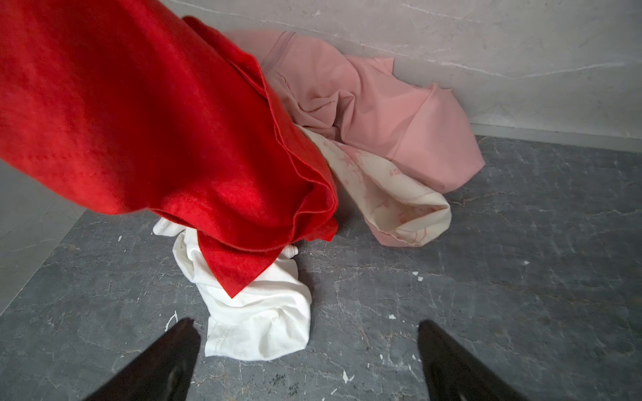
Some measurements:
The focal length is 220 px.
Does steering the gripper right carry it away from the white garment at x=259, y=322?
Yep
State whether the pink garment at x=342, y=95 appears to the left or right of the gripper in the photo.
Right
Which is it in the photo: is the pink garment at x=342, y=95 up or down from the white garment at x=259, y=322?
Up
